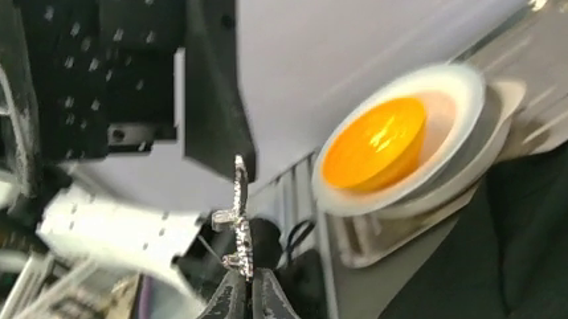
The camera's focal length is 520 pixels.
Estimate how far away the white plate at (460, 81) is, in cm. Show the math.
Real size ≈ 20.4 cm
Edges: (318, 202), (480, 76)
Apparent size = sqrt((480 - 318)^2 + (202 - 76)^2) = 205 px
Distance = focal length * real size / apparent size = 520 * 20.4 / 205 = 51.7 cm
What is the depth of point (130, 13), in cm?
22.0
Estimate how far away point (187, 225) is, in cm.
47.7
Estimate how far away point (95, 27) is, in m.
0.214
